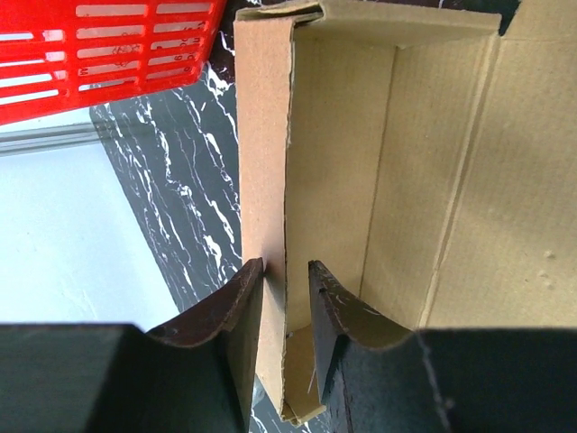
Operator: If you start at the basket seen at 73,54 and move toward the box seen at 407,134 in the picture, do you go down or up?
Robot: down
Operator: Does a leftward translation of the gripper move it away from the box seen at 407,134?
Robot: yes
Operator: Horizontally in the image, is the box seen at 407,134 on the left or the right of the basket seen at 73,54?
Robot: right
